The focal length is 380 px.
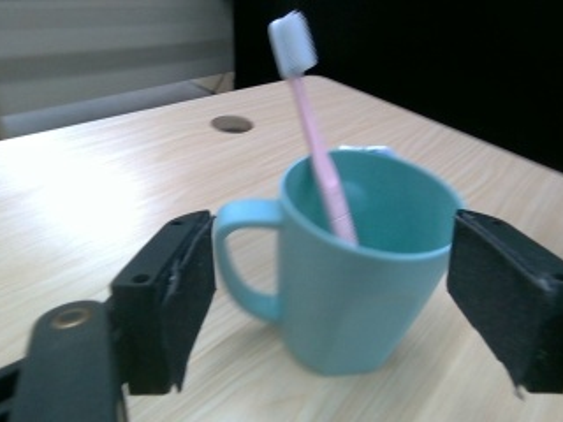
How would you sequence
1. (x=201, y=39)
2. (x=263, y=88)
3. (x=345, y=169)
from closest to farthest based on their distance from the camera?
1. (x=345, y=169)
2. (x=263, y=88)
3. (x=201, y=39)

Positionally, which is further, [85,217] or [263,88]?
[263,88]

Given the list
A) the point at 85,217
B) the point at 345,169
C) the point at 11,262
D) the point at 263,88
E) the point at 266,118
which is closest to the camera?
the point at 345,169

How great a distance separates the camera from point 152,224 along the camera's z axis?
0.294 meters

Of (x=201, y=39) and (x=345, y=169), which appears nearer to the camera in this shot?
(x=345, y=169)

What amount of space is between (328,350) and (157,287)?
143mm

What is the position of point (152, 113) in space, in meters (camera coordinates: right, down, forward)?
(-0.150, -0.114, 0.450)

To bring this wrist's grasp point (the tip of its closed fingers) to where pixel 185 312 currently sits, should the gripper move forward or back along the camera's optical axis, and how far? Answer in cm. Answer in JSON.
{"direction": "back", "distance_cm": 3.3}

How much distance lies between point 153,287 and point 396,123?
50.0 cm

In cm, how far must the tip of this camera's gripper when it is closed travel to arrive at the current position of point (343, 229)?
7.6

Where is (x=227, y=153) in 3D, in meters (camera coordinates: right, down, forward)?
(-0.055, -0.059, 0.395)

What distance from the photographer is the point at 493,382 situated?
215 mm

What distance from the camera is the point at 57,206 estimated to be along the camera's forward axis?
0.298 metres

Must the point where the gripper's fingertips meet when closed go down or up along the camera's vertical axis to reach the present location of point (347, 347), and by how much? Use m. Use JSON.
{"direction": "down", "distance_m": 0.060}

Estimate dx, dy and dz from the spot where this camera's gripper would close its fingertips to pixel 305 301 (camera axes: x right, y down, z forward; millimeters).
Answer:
(-3, 34, 62)

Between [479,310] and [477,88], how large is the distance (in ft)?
3.591

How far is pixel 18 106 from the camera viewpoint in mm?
1244

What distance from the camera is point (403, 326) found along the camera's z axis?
0.183 m

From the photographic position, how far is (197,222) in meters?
0.094

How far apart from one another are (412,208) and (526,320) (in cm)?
14.2

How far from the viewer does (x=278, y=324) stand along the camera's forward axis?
21.6 cm

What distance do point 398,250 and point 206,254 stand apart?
15.5cm

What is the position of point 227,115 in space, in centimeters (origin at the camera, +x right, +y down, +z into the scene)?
(-6.5, -11.7, 46.9)

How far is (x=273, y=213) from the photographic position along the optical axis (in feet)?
0.561

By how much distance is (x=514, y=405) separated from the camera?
0.673 ft

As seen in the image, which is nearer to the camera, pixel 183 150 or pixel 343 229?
pixel 343 229

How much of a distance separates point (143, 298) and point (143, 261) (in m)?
0.010
